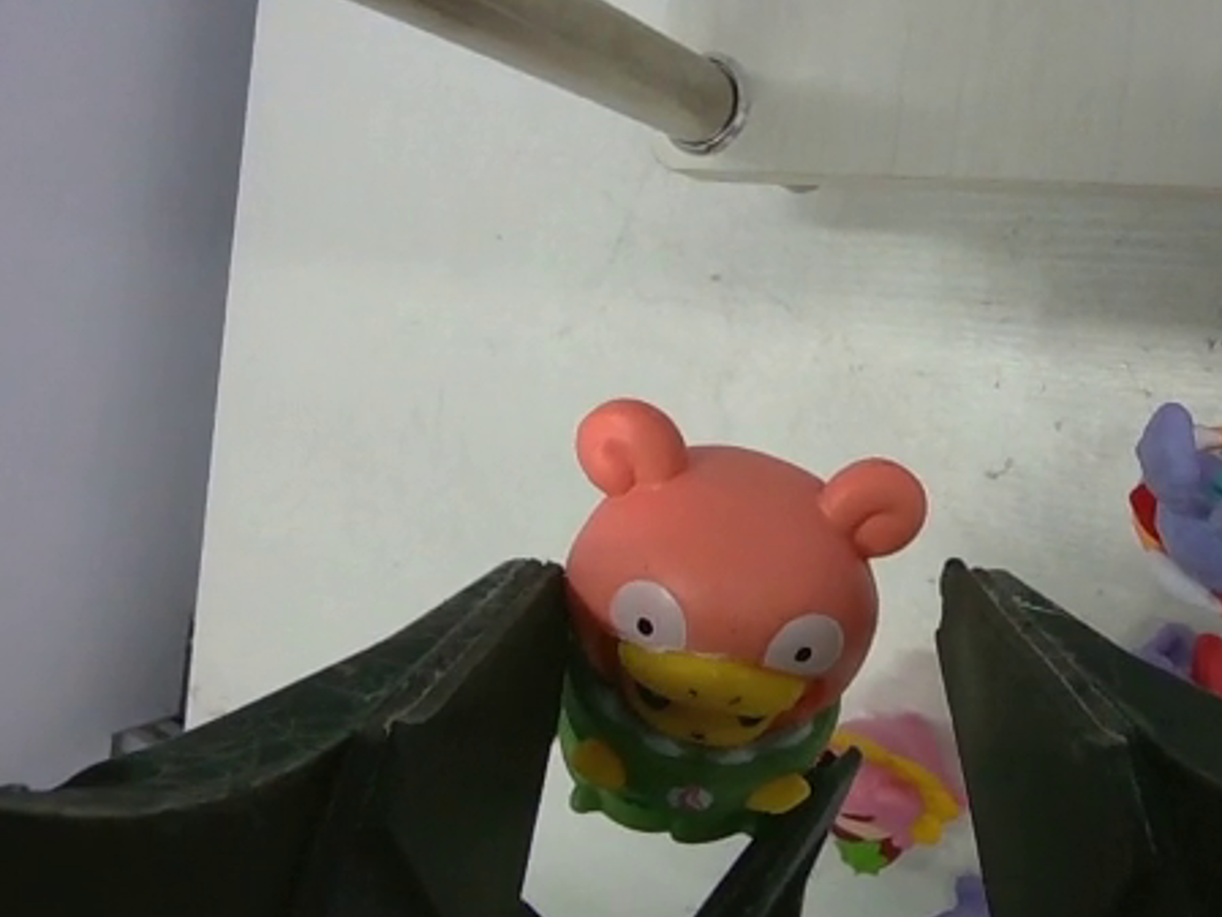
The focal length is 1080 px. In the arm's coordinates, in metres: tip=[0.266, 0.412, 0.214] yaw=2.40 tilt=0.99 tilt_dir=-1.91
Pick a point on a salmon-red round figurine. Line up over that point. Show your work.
Salmon-red round figurine: at (722, 586)
Where the gripper would land: (1086, 467)
Error right in the image ≈ 0.011 m, ignoring height (the point only appears left of the landing spot because of the viewpoint)
Error up in the image ≈ -0.003 m
Image right, in the arm's axes = (cos(yaw), sin(yaw)) = (cos(2.40), sin(2.40)) = (-0.737, 0.675)
Image up, in the arm's axes = (-sin(yaw), cos(yaw)) = (-0.675, -0.737)
Move = error right × image right + error up × image up = 0.011 × (-0.737, 0.675) + (-0.003) × (-0.675, -0.737) = (-0.006, 0.010) m
Target = tip + move = (0.266, 0.412) + (-0.006, 0.010) = (0.260, 0.422) m
Distance to move = √((-0.006)² + 0.010²) = 0.012 m
Lined up before moving (within 0.02 m)? 0.012 < 0.02, so yes
